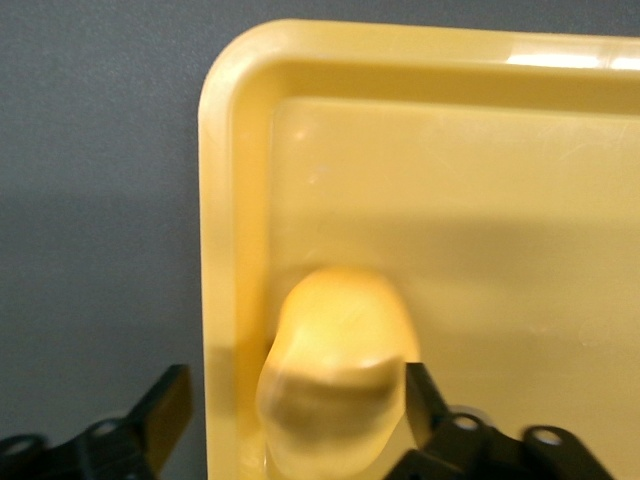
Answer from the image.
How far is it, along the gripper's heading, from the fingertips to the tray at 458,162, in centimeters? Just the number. 2.6
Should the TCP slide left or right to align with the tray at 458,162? right
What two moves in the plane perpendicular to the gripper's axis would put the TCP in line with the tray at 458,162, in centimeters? 7.4 right; 9.9 up
